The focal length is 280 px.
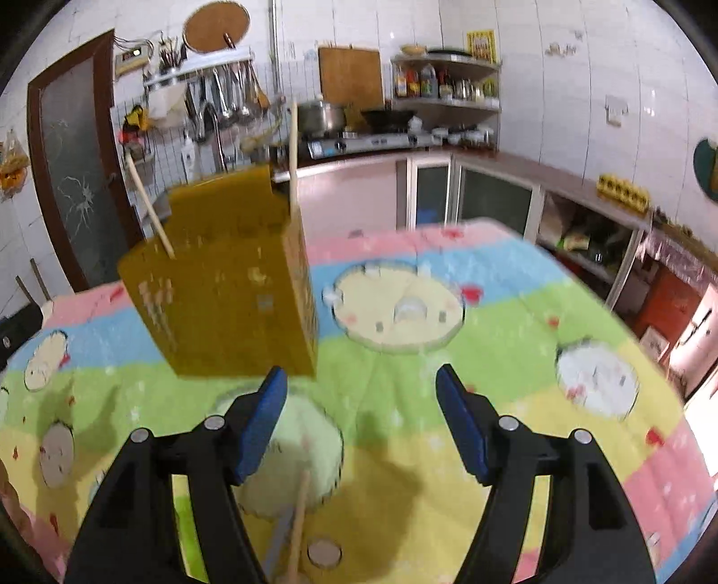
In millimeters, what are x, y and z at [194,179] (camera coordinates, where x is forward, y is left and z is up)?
(1176, 868, 607)

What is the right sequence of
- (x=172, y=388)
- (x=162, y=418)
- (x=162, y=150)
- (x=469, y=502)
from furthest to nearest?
(x=162, y=150) → (x=172, y=388) → (x=162, y=418) → (x=469, y=502)

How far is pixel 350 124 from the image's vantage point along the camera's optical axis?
54.77 inches

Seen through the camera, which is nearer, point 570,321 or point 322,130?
point 570,321

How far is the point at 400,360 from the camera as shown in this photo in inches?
9.21

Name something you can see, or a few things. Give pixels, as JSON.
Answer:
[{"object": "round metal disc", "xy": [324, 553]}]

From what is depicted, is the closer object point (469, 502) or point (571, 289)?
point (469, 502)

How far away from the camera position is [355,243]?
1.299 feet

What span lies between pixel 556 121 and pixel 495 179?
0.718m

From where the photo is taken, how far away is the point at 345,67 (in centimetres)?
127.2

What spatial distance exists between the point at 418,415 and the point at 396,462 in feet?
0.133

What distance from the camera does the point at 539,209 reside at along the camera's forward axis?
1036 millimetres

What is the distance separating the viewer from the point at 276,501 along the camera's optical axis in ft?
0.468

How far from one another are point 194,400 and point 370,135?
1340mm

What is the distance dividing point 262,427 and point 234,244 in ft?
0.393

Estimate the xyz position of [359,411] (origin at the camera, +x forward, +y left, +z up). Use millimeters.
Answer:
(199, 0, -89)

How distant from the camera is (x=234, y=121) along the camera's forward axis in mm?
1107

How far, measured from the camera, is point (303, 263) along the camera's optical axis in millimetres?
223
